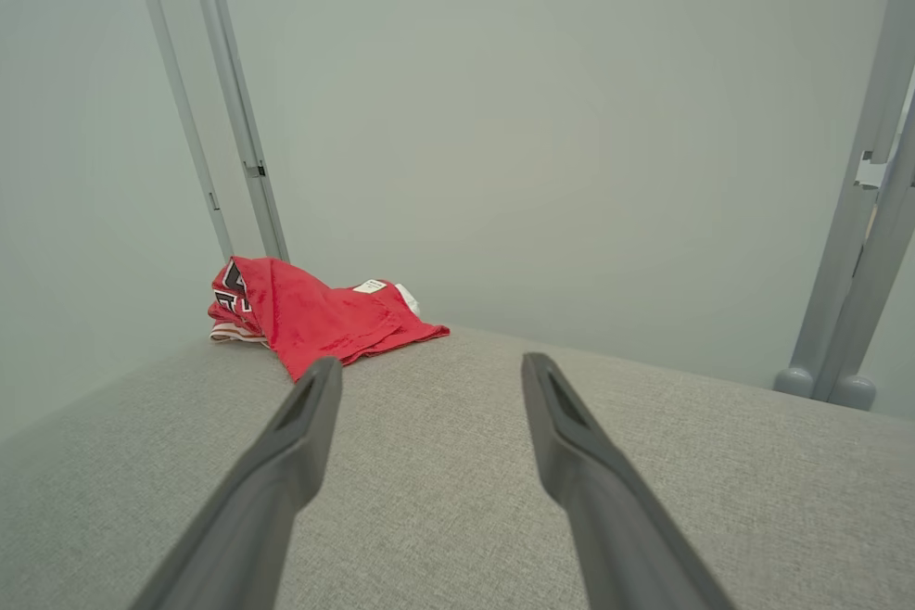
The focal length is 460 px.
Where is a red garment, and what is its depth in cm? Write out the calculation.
Pixel: (314, 321)
Edge pixels: (212, 304), (404, 345)
Span in pixels = √((404 - 212)² + (345 - 304)²) = 196 px
Actual span ≈ 20.8 cm
Depth = focal length × actual span / span in pixels = 460 × 20.8 / 196 = 48.8 cm
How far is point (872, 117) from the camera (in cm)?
43.6
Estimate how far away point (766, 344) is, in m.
0.578
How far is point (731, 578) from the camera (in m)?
0.208
